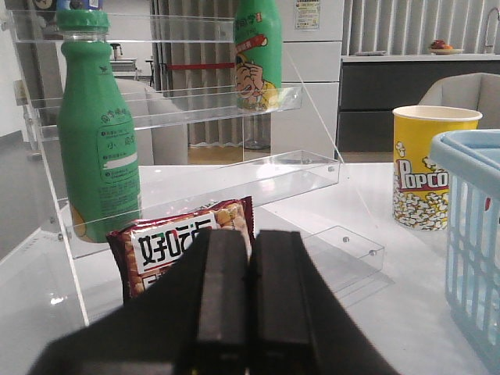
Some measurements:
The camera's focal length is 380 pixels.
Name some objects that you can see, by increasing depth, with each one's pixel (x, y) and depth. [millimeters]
1. light blue plastic basket: [471, 158]; 305 mm
2. red snack bag: [143, 251]; 325 mm
3. green bottle: [95, 124]; 327 mm
4. green bottle: [258, 37]; 486 mm
5. yellow popcorn bucket: [420, 187]; 572 mm
6. beige chair: [480, 91]; 1617 mm

